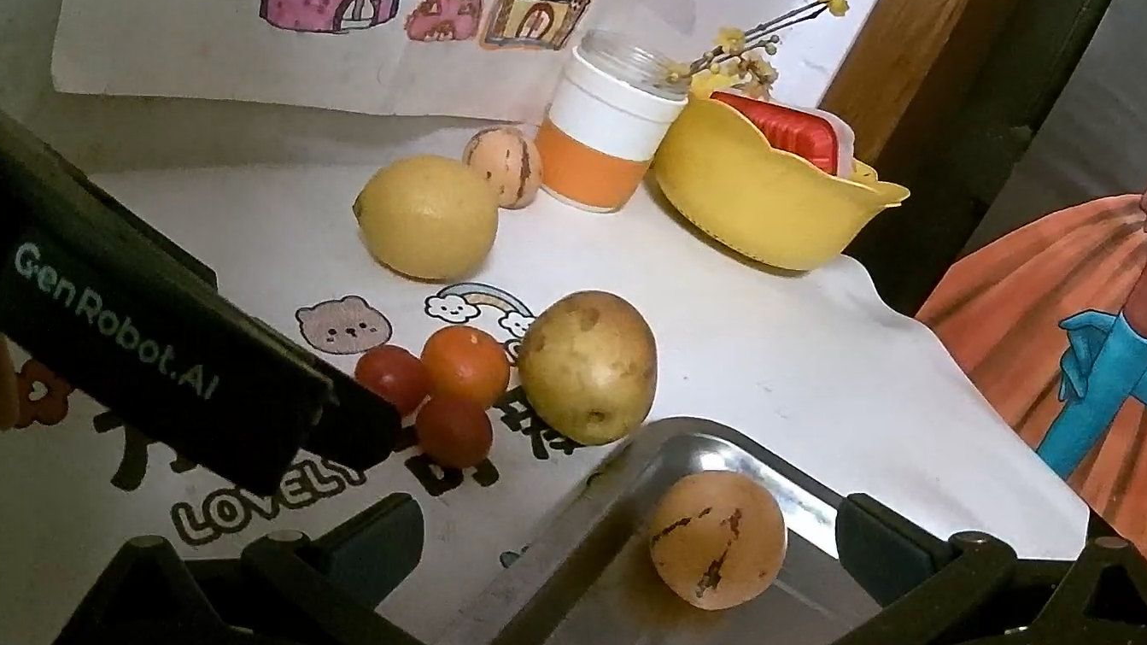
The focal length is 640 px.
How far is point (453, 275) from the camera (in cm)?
27.2
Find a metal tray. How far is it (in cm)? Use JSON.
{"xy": [581, 602], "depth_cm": 18.2}
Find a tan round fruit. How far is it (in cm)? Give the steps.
Location: (718, 533)
Edge pixels: (669, 586), (765, 490)
Apparent size = sqrt((765 - 669)**2 + (586 - 490)**2) = 136 px
Real size ~ 4.3 cm
Distance = focal length * real size / apparent size = 640 * 4.3 / 136 = 20.2 cm
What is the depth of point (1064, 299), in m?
0.640
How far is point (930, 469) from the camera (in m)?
0.353
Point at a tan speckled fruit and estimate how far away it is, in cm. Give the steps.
Location: (586, 360)
Edge pixels: (547, 308), (636, 427)
Apparent size = sqrt((636 - 547)**2 + (427 - 308)**2) = 149 px
Real size ~ 5.2 cm
Distance = focal length * real size / apparent size = 640 * 5.2 / 149 = 22.3 cm
